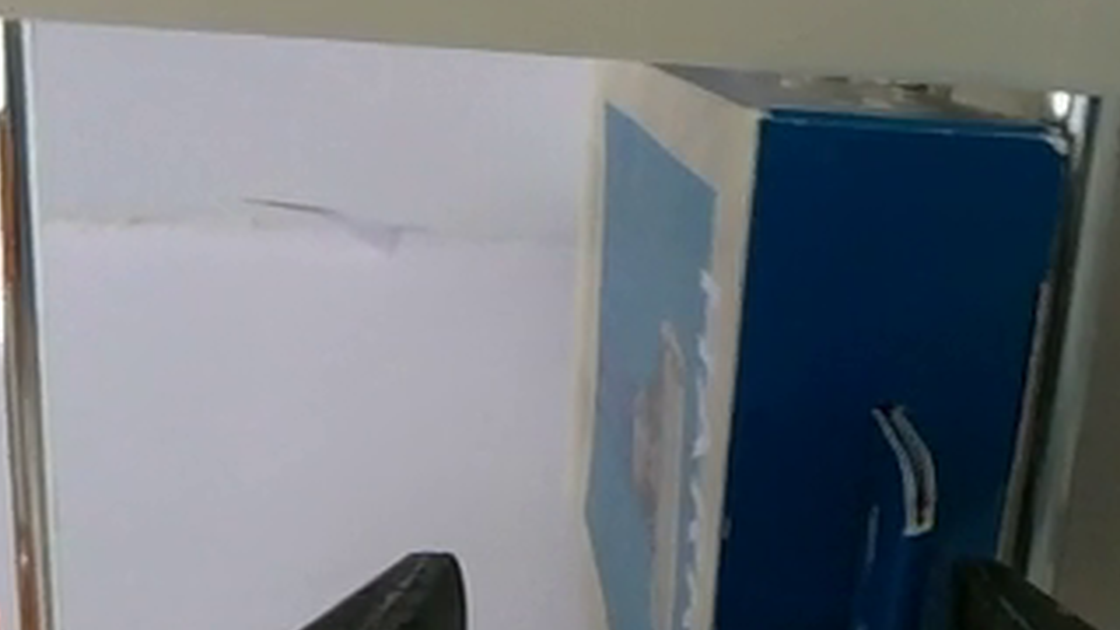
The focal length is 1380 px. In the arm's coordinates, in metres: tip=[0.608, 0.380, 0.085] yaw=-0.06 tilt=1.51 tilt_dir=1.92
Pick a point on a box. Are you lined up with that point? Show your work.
Box: pixel (820, 257)
Spot straight below the gripper: (778, 571)
Error right in the picture ≈ 0.017 m
Error up in the picture ≈ 0.030 m
Picture right, in the arm's axes = (cos(yaw), sin(yaw)) = (cos(-0.06), sin(-0.06)) = (0.998, -0.060)
Picture up, in the arm's axes = (-sin(yaw), cos(yaw)) = (0.060, 0.998)
Move = error right * picture right + error up * picture up = 0.017 * (0.998, -0.060) + 0.030 * (0.060, 0.998) = (0.019, 0.029) m
Goal = tip + move = (0.608, 0.380) + (0.019, 0.029) = (0.627, 0.409) m
Distance to move = sqrt(0.019^2 + 0.029^2) = 0.035 m
Lined up (within 0.02 m)? 0.035 >= 0.02, so no
